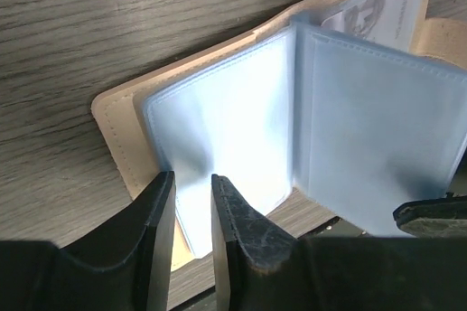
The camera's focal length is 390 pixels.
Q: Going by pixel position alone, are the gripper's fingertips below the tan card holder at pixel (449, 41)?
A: yes
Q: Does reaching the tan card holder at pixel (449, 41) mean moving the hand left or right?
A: right
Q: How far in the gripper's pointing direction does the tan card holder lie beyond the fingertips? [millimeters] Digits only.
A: 74
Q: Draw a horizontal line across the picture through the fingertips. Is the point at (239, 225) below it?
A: yes
